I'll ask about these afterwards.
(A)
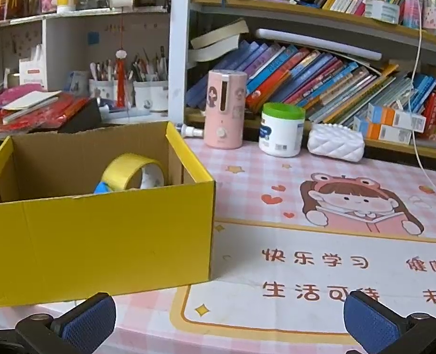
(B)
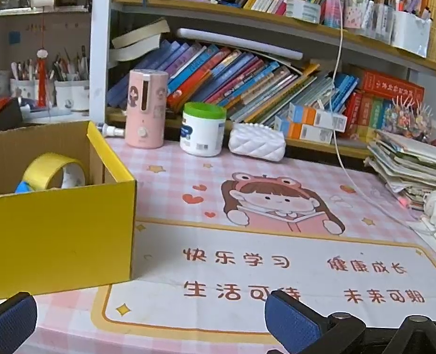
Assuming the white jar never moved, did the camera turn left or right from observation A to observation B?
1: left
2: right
2

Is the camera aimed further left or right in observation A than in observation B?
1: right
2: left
2

